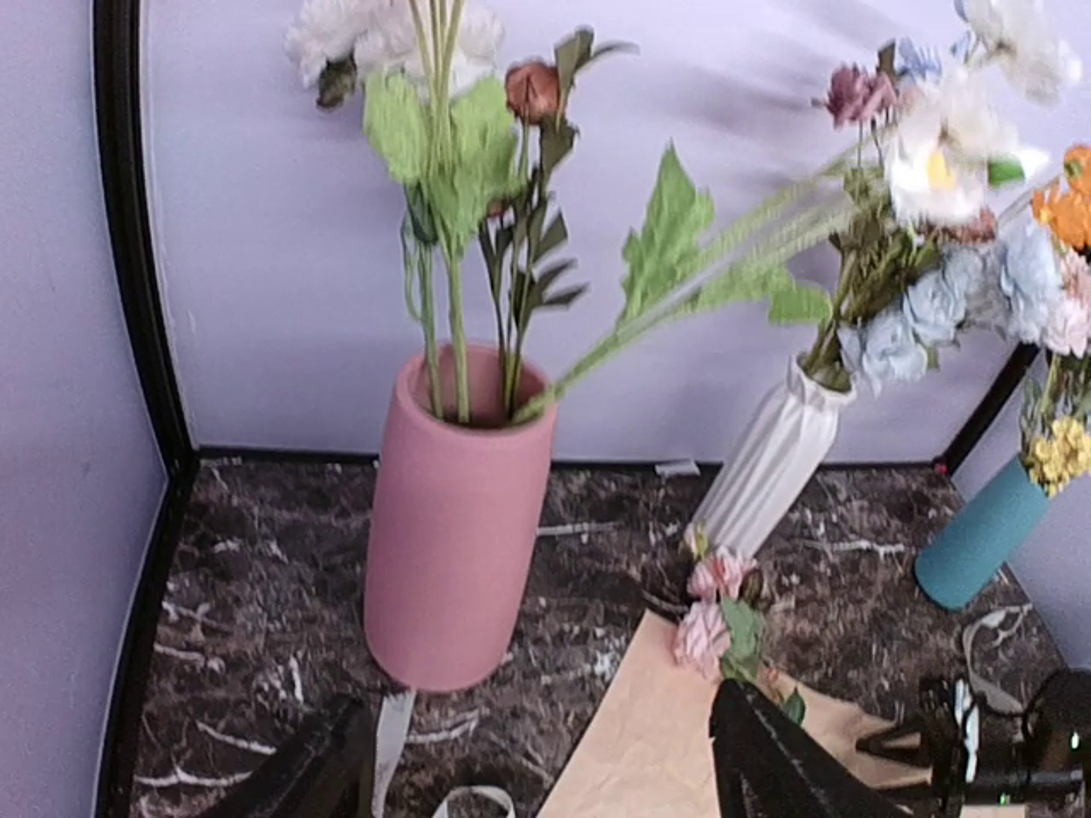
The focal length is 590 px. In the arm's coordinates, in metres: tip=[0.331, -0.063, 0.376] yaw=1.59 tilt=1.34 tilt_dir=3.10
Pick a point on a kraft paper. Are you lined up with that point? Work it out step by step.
Kraft paper: at (641, 762)
Spot straight below the gripper: below the image
Offset right in the image ≈ 0.162 m
Offset up in the image ≈ 0.112 m
Image right, in the arm's axes = (cos(yaw), sin(yaw)) = (cos(1.59), sin(1.59)) = (-0.019, 1.000)
Image up, in the arm's axes = (-sin(yaw), cos(yaw)) = (-1.000, -0.019)
Move = offset right * image right + offset up * image up = 0.162 * (-0.019, 1.000) + 0.112 * (-1.000, -0.019) = (-0.115, 0.160) m
New position = tip + move = (0.331, -0.063) + (-0.115, 0.160) = (0.216, 0.097) m
Length of the move = sqrt((-0.115)^2 + 0.160^2) = 0.197 m
Lined up (within 0.02 m)? 0.197 >= 0.02, so no
